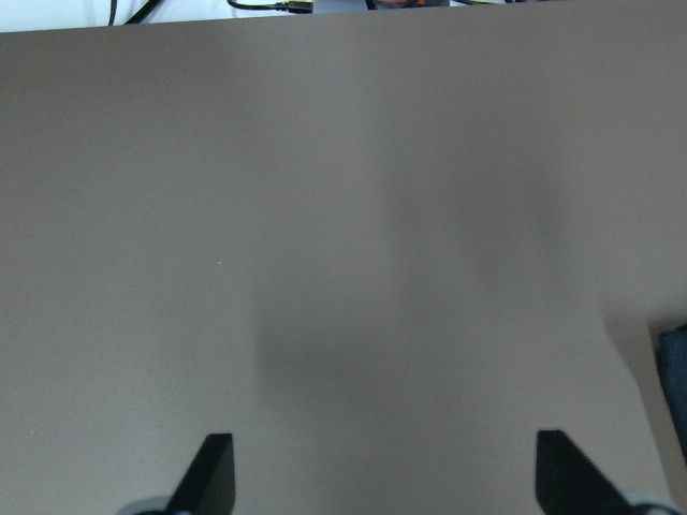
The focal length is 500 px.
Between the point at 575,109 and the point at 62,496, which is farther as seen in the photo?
the point at 575,109

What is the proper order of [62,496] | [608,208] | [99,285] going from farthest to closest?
[608,208]
[99,285]
[62,496]

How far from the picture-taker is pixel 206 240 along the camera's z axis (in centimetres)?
26.8

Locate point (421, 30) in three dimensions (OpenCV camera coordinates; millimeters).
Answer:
(49, -147, 319)

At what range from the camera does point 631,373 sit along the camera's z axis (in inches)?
10.15

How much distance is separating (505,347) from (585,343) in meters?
0.04

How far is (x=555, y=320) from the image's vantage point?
0.27 metres

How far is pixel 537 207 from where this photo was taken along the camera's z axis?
0.939 feet

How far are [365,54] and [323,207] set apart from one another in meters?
0.11

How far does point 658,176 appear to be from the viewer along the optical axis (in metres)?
0.30

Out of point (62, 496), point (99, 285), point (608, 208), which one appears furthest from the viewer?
point (608, 208)

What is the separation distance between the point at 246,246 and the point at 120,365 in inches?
3.36

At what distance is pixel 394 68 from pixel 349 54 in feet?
0.10

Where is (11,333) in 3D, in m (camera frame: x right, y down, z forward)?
(-0.165, 0.036, 0.247)

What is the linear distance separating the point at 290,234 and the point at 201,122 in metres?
0.09

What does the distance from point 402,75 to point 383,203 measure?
87 millimetres

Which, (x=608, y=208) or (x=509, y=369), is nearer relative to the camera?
(x=509, y=369)

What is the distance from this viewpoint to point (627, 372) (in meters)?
0.26

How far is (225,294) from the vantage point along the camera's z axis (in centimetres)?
25.9

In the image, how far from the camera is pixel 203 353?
24.9 centimetres

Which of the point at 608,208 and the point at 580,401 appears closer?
the point at 580,401

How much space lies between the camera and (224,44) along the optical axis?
0.30m

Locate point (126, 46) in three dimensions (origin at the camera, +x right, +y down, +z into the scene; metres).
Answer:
(-0.131, -0.128, 0.299)
